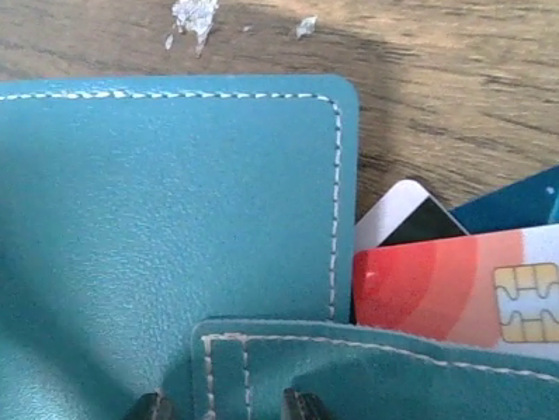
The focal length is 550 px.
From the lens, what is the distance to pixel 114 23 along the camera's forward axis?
0.144 m

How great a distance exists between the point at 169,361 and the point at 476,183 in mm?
59

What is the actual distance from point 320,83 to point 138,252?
1.66 inches

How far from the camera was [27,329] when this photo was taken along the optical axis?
0.313 ft

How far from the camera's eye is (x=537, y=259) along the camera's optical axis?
83mm

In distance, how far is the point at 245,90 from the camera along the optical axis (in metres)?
0.093

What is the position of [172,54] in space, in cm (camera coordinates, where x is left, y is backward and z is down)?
(2.6, -13.1, -3.7)

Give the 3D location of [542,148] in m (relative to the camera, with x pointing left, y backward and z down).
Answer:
(-0.039, -0.086, -0.009)

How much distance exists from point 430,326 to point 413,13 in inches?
2.09

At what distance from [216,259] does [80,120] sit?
35 mm

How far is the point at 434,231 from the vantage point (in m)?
0.093

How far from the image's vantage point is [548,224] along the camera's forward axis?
0.276 ft

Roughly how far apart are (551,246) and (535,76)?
0.026 m

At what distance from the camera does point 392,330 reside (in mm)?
89

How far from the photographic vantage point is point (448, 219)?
0.302 ft

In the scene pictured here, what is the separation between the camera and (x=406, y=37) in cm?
9.8

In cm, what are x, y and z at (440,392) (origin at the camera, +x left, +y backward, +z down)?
(-2.4, -8.4, 2.7)
